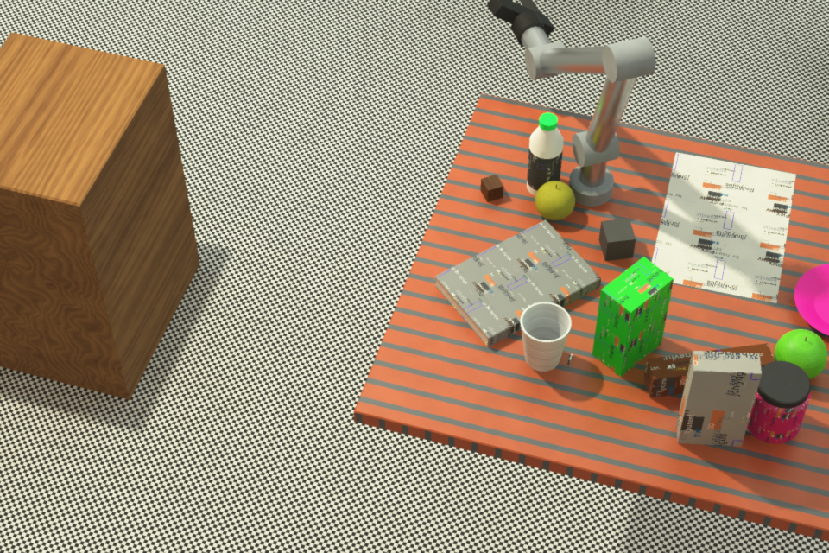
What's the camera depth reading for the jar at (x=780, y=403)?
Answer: 2.23 m
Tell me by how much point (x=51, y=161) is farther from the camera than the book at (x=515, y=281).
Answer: 0.51 m
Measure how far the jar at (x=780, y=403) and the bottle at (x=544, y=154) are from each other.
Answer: 0.60 m
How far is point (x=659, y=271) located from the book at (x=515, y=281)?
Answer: 0.27 m
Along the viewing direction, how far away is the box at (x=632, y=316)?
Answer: 2.28 m
